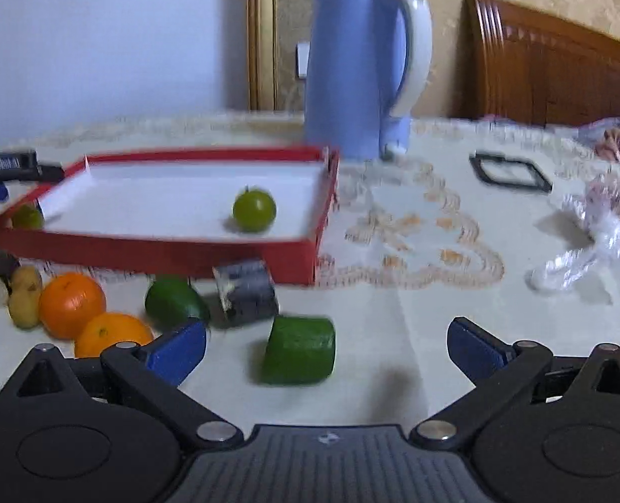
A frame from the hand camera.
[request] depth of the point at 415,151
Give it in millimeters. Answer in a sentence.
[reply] In this image, the depth of the point at 415,151 is roughly 500 millimetres.
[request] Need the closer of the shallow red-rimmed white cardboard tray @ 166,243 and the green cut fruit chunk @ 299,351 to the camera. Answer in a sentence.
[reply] Comparing how far the shallow red-rimmed white cardboard tray @ 166,243 and the green cut fruit chunk @ 299,351 are from the camera, the nearer is the green cut fruit chunk.
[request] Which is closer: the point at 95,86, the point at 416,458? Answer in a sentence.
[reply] Of the point at 416,458 and the point at 95,86, the one nearer the lens is the point at 416,458.
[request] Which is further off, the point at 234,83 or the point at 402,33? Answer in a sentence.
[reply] Between the point at 234,83 and the point at 402,33, the more distant from the lens is the point at 234,83.
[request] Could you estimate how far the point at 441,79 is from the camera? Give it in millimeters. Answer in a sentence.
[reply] The distance between the lens and the point at 441,79 is 1007 millimetres.
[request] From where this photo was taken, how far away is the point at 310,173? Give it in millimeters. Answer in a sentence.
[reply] From where the picture was taken, the point at 310,173 is about 394 millimetres away.
